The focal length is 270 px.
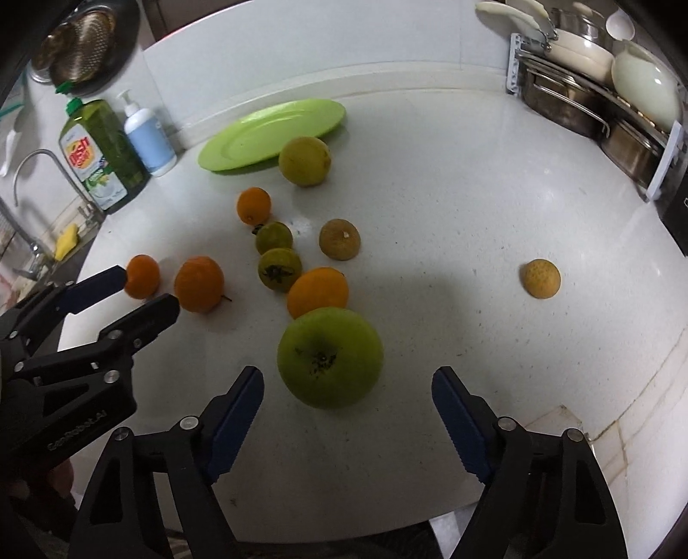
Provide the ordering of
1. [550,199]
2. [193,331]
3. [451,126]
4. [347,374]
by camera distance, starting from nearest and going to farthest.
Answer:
1. [347,374]
2. [193,331]
3. [550,199]
4. [451,126]

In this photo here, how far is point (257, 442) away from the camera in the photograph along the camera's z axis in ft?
0.426

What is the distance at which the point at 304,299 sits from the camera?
0.144 metres

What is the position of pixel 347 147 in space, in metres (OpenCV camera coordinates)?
(-0.001, -0.174, 0.277)

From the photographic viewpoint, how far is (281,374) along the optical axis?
0.112 m

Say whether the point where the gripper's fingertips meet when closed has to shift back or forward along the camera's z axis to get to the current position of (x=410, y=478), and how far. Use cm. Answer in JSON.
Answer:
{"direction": "back", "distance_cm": 1.8}

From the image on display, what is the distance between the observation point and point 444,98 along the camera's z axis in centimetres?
36.1

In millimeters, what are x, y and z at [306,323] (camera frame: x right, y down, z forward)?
(-18, 12, 115)

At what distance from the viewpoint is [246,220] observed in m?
0.208

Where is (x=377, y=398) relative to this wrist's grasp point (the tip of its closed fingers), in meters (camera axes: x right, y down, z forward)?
(0.015, 0.019, 0.007)

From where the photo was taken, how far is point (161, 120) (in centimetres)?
32.9

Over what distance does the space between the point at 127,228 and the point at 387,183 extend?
368 mm

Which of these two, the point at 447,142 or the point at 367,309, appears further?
the point at 447,142

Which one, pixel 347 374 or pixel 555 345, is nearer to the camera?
pixel 347 374

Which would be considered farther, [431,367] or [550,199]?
[550,199]

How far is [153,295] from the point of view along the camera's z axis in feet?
0.660

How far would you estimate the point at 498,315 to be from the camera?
0.150m

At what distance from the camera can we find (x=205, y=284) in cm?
15.9

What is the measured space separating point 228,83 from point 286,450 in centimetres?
53.8

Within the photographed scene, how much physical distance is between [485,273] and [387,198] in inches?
4.18

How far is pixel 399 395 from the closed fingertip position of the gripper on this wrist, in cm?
3.3

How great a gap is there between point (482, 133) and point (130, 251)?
488mm

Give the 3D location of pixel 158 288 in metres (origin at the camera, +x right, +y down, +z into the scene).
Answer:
(-0.179, -0.007, 0.205)

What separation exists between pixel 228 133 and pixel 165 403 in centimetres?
39.7

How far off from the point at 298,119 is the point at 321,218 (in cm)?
24.9

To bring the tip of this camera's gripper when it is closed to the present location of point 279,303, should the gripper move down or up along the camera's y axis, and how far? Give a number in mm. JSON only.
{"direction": "up", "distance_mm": 31}

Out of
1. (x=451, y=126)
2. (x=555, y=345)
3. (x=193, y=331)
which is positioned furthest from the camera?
(x=451, y=126)
